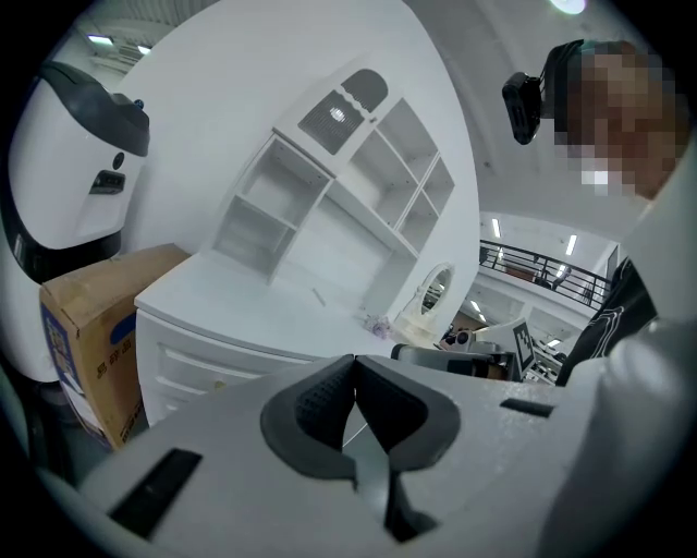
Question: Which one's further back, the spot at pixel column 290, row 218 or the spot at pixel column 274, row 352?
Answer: spot at pixel column 290, row 218

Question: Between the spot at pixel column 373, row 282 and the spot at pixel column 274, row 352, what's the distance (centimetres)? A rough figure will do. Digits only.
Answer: 95

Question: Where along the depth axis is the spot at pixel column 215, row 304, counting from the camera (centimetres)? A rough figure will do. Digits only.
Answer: 31

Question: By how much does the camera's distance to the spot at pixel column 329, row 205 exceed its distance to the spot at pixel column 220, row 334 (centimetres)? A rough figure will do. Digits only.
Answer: 62

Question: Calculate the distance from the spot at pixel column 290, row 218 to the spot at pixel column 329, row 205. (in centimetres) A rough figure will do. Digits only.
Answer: 23

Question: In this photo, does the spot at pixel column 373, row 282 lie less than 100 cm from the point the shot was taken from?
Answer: no

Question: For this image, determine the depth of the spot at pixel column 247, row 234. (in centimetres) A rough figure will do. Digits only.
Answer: 71

